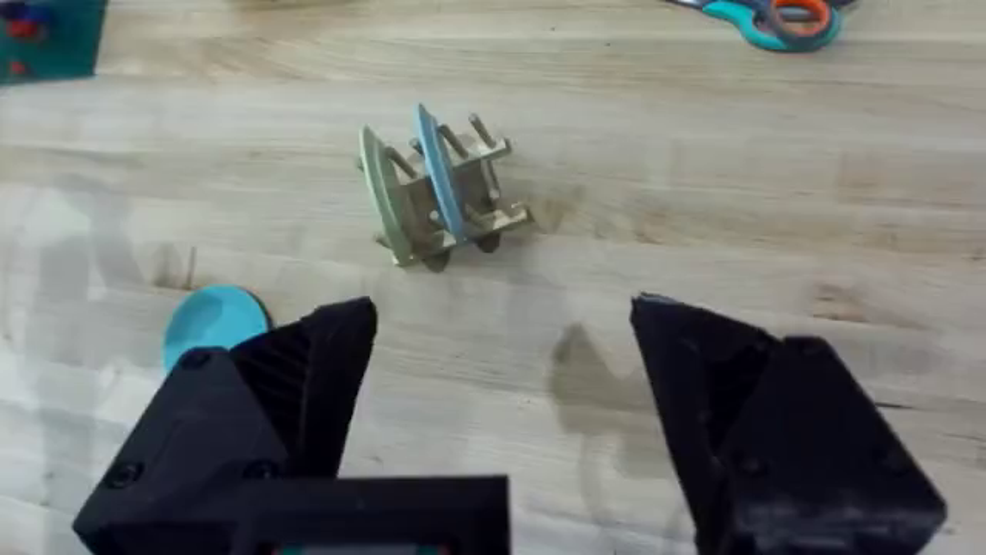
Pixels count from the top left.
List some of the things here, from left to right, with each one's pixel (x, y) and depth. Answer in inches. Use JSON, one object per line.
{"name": "dark green mat", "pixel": [70, 48], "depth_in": 25.8}
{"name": "turquoise round plate", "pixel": [217, 316], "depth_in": 21.4}
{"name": "green plate", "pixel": [381, 178], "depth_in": 16.3}
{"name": "blue plate", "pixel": [438, 165], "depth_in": 15.8}

